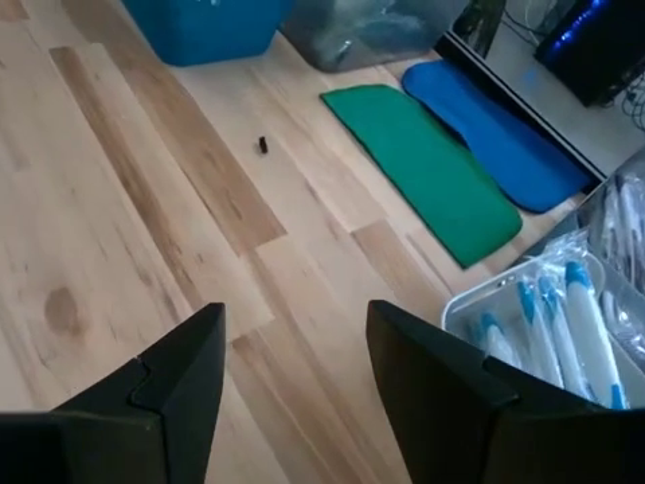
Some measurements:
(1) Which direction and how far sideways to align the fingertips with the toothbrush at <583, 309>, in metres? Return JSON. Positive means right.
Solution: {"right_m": 0.15}
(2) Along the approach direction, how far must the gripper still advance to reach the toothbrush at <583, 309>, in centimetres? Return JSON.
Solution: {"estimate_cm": 9}
